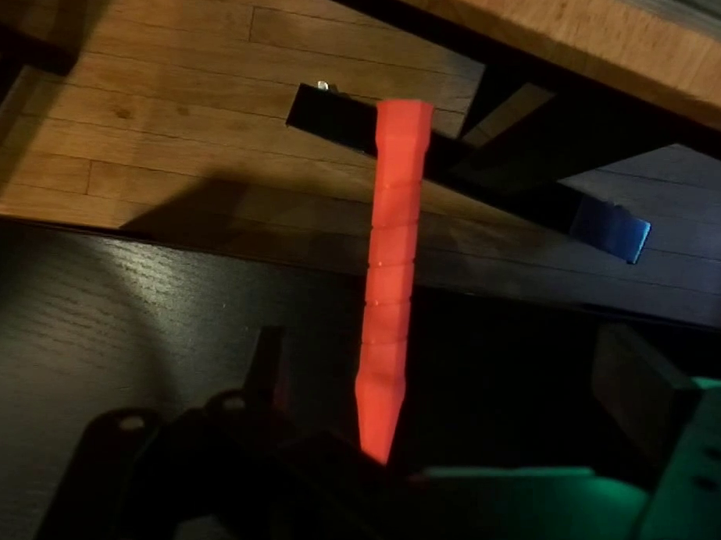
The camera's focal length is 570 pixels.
Q: What depth would a depth sensor at the camera report for point (410, 58)? Measure in inches. Round it.
A: The range from the camera to point (410, 58) is 41 inches.
Q: Compute the depth of point (449, 101) in camera coordinates. Measure in inches. Round it.
A: From where the picture was taken, point (449, 101) is about 41 inches away.
Q: Roughly how far is point (410, 58) from point (12, 275) in the actual scene? Measure in inches. Round it.
A: The segment joining point (410, 58) and point (12, 275) has a length of 35 inches.
Q: Which is the more faraway one, point (594, 263) or point (12, 275)?
A: Of the pair point (594, 263) and point (12, 275), the one farther out is point (594, 263).
Q: Give me the range from the camera to point (281, 67). Measure in inches. Round it.
A: From the lens, point (281, 67) is about 41 inches away.
Q: Is point (115, 286) less than 30 inches out from the lens?
A: yes
